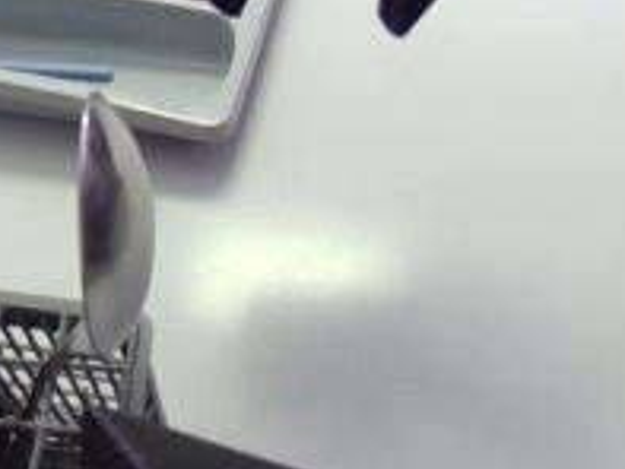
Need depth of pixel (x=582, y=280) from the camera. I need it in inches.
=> 13.3
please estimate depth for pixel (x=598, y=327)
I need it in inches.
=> 12.8
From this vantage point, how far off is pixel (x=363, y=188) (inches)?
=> 14.2
